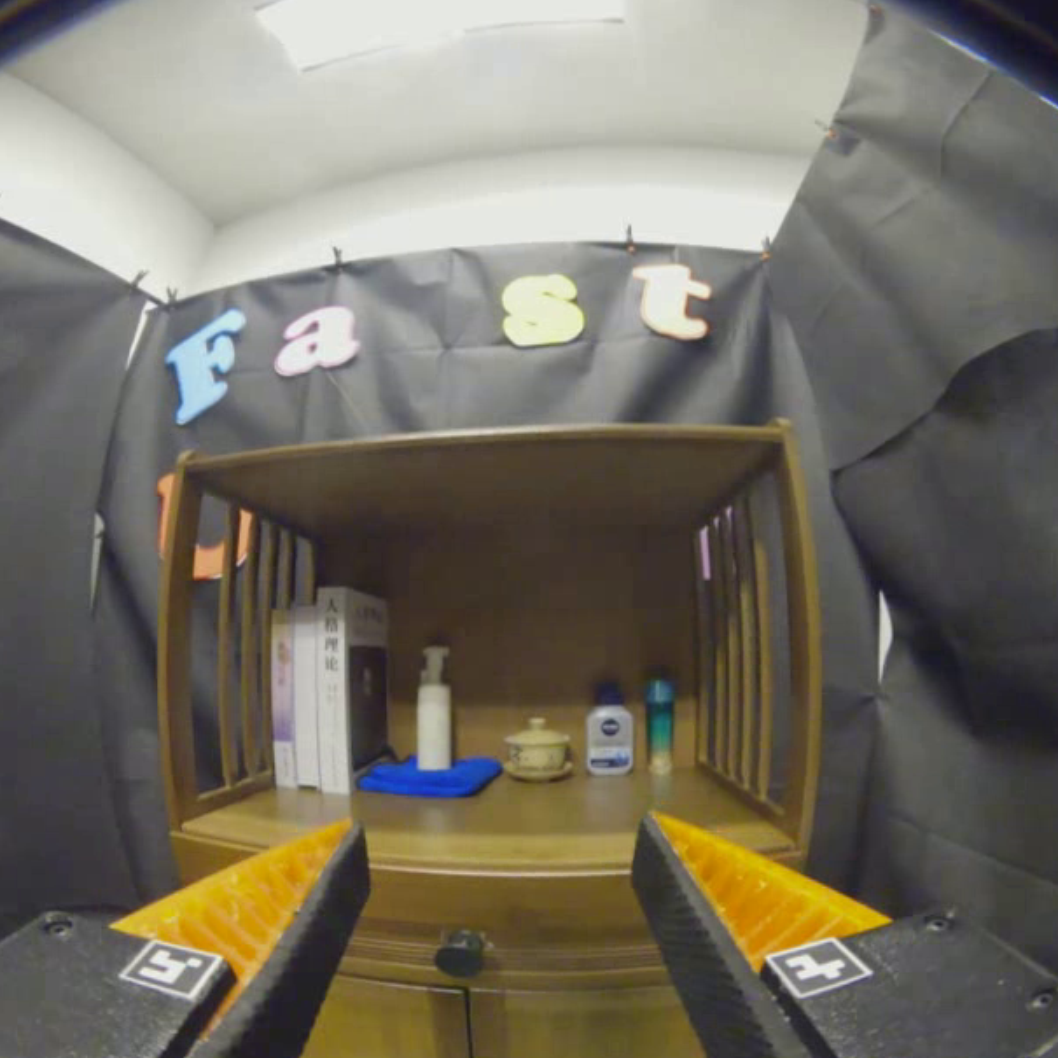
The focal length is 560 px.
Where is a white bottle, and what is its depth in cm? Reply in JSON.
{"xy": [434, 702], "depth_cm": 72.1}
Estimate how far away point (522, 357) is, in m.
1.191
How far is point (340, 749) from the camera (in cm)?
61.1
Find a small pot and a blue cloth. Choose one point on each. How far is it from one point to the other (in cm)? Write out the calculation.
Small pot: pixel (535, 763), depth ≈ 66.7 cm
Blue cloth: pixel (396, 780), depth ≈ 62.0 cm
Gap in the image plane ≈ 16.6 cm
Depth gap = 66.7 - 62.0 = 4.7 cm
Distance = √(gap in the image plane² + depth gap²) = √(16.6² + 4.7²) = 17.3 cm
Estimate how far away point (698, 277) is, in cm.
121.5
